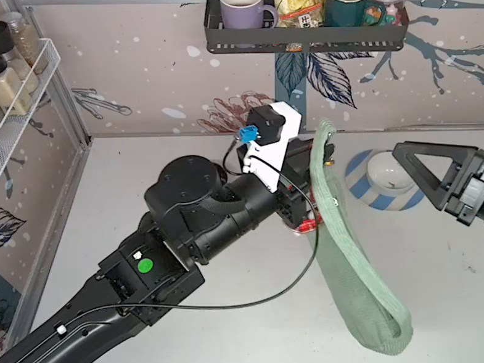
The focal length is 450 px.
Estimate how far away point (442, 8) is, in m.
1.025
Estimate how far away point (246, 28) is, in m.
0.851
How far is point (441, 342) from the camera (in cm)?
87.3
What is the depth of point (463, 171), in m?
0.431
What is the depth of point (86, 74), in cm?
112.6
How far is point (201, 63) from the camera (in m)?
1.130
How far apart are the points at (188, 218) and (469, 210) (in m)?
0.265
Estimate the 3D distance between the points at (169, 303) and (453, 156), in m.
0.317
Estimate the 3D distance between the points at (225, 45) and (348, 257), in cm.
54.3
